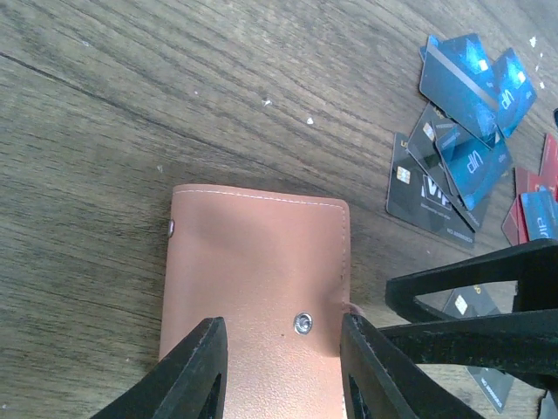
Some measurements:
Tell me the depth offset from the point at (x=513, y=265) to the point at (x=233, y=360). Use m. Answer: -0.031 m
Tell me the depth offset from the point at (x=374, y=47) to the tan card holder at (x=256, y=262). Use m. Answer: -0.083 m
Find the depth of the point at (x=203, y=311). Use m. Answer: 0.120 m
